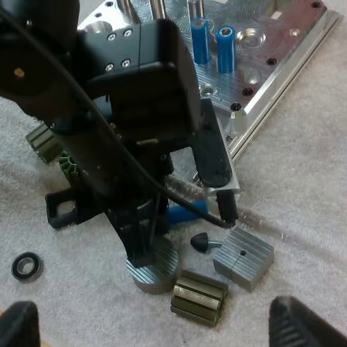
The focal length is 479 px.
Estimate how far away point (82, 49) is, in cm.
28.4
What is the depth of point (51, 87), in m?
0.269
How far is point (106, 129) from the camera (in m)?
0.294
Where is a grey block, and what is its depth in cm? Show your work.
Location: (243, 257)
Edge pixels: (221, 244), (265, 272)
Span in pixels = √((265 − 221)² + (272 − 244)²) = 52 px
Real span ≈ 4.6 cm
Distance = focal length × real span / span in pixels = 479 × 4.6 / 52 = 42.4 cm
